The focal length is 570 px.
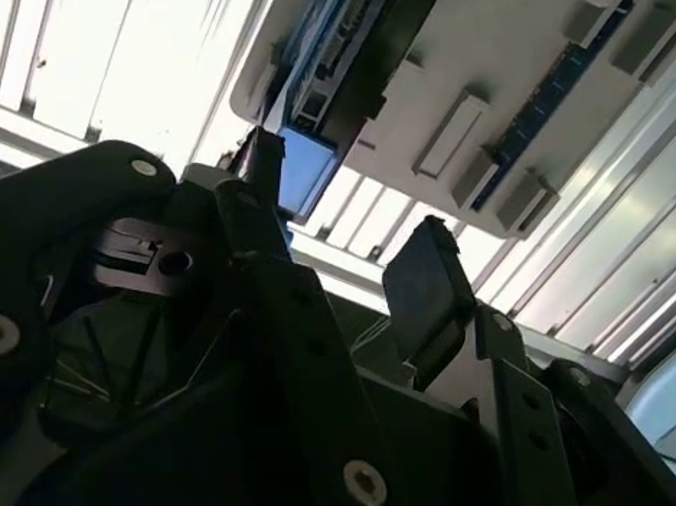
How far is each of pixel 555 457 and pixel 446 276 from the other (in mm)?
55

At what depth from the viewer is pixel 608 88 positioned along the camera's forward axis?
13.33 inches

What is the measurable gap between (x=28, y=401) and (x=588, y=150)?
36.5 centimetres

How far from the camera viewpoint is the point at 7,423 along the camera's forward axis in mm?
63

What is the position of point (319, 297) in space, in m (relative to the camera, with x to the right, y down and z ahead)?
(-0.003, 0.007, 0.093)

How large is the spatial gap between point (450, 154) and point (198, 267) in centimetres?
26.4

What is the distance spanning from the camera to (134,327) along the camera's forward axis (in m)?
1.44

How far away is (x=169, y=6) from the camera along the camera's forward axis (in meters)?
0.30

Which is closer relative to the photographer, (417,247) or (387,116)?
(417,247)

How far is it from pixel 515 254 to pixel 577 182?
6.4 centimetres

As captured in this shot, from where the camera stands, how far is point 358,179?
36.8 cm

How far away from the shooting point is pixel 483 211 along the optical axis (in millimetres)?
375

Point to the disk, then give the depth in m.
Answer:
(366,10), 0.166 m

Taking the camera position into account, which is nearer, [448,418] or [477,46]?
[448,418]

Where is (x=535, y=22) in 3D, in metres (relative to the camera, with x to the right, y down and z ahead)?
(0.108, -0.126, 0.313)

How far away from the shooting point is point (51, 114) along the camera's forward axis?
331mm

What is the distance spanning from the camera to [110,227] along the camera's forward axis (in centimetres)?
9.6

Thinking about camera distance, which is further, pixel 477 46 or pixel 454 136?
pixel 454 136
